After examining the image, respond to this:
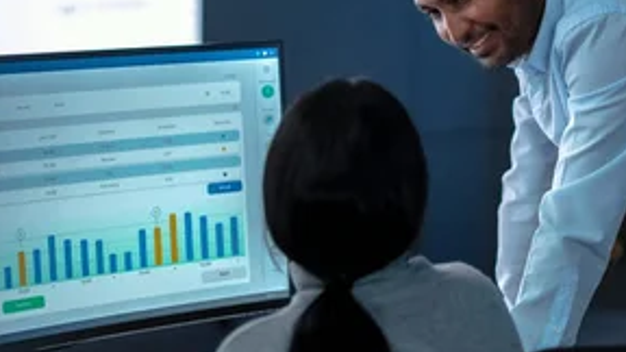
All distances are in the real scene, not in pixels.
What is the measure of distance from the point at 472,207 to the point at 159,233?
77.5 inches

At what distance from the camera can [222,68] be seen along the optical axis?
266 centimetres

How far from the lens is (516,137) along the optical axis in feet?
9.01

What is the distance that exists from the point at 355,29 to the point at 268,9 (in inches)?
11.8

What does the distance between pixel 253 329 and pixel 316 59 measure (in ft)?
7.12

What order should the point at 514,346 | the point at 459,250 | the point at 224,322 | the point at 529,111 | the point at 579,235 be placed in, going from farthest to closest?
the point at 459,250 → the point at 224,322 → the point at 529,111 → the point at 579,235 → the point at 514,346

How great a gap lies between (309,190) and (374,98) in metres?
0.11

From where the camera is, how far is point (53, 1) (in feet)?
10.9

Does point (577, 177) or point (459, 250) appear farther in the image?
point (459, 250)

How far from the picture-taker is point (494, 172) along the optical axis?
15.0 feet

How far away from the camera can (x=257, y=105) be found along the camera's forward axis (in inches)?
106

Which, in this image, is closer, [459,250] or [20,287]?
[20,287]

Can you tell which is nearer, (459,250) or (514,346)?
(514,346)

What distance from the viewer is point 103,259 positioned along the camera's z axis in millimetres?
2561

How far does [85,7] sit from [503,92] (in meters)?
1.77

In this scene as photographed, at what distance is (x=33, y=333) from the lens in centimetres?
250

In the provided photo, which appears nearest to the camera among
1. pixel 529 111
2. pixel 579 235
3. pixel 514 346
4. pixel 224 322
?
pixel 514 346

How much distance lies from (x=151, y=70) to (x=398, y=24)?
5.23 feet

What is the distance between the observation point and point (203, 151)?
2.64 m

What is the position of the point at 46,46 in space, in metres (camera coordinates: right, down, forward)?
(-0.48, -0.24, 3.31)

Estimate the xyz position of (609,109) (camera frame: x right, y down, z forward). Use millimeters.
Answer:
(391, -88, 2355)

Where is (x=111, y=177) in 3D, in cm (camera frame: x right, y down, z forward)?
(-28, 0, 256)

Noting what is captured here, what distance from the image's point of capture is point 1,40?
3228mm
